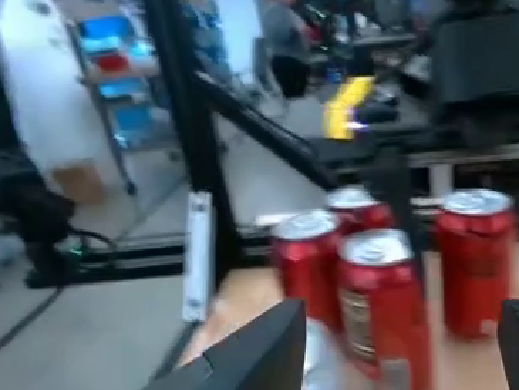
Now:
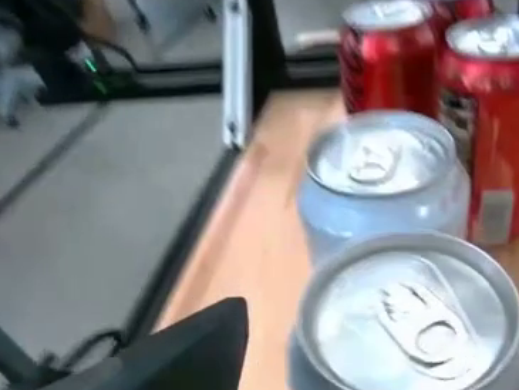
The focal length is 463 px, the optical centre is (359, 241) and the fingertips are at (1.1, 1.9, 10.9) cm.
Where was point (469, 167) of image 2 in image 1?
[370, 343]
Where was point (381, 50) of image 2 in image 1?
[301, 253]
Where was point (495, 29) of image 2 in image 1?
[376, 242]
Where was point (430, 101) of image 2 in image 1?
[342, 288]
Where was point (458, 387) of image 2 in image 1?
out of view
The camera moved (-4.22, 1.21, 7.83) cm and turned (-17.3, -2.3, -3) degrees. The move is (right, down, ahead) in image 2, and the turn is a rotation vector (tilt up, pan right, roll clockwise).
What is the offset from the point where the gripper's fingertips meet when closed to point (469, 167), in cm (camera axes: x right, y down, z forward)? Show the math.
In image 1: (370, 343)
Lens distortion: small
With the camera's turn undone = (370, 343) rotated by (17.3, 2.3, 3) degrees = (387, 203)
Parallax in x = 387 − 469 = -82 px
Pixels from centre = 387 − 359 = 28 px
Depth = (focal length × move right − pixels from centre × move ahead) ÷ parallax = (463 × (-4.22) − 28 × 7.83) ÷ (-82) = (-1953.86 − 219.24) ÷ (-82) = -2173.1 ÷ (-82) = 26.5 cm
Right of the camera = (x − centre x) × depth ÷ focal length = (469 − 359) × 26.5 ÷ 463 = 6.3 cm
Down from the camera = (y − centre y) × depth ÷ focal length = (167 − 241) × 26.5 ÷ 463 = -4.2 cm
From the fingertips = (right, down, depth) − fingertips = (6.3, -4.2, 26.5) − (1.1, 1.9, 10.9) = (5.2, -6.1, 15.6) cm
If I closed now, would that point be between the fingertips? no
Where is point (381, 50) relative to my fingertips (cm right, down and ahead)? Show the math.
In image 1: (301, 253)
Lens distortion: small
With the camera's turn undone = (301, 253) rotated by (17.3, 2.3, 3) degrees = (321, 107)
Parallax in x = 321 − 381 = -60 px
Pixels from centre = 321 − 359 = -38 px
Depth = (focal length × move right − pixels from centre × move ahead) ÷ parallax = (463 × (-4.22) − (-38) × 7.83) ÷ (-60) = (-1953.86 − (-297.54)) ÷ (-60) = -1656.32 ÷ (-60) = 27.6 cm
Right of the camera = (x − centre x) × depth ÷ focal length = (381 − 359) × 27.6 ÷ 463 = 1.3 cm
Down from the camera = (y − centre y) × depth ÷ focal length = (50 − 241) × 27.6 ÷ 463 = -11.4 cm
From the fingertips = (right, down, depth) − fingertips = (1.3, -11.4, 27.6) − (1.1, 1.9, 10.9) = (0.2, -13.3, 16.7) cm
If I closed now, would that point be between the fingertips? no
